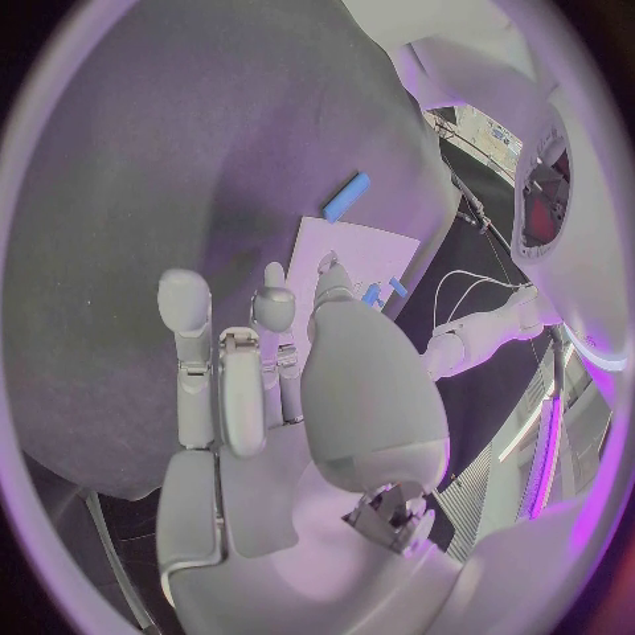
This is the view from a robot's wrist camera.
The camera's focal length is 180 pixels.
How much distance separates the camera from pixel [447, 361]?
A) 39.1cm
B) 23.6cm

A) 39.1cm

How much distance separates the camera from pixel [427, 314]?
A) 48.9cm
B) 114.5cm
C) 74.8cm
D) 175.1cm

C) 74.8cm

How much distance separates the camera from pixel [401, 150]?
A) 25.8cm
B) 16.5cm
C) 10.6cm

B) 16.5cm

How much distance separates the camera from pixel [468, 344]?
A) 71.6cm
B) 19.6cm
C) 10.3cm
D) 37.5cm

D) 37.5cm

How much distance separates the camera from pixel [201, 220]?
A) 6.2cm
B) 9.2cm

B) 9.2cm

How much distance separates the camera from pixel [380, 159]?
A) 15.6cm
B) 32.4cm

A) 15.6cm

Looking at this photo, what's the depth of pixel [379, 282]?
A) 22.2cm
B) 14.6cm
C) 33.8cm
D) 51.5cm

C) 33.8cm

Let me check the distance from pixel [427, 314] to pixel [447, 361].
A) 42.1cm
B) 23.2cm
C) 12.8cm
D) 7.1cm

A) 42.1cm

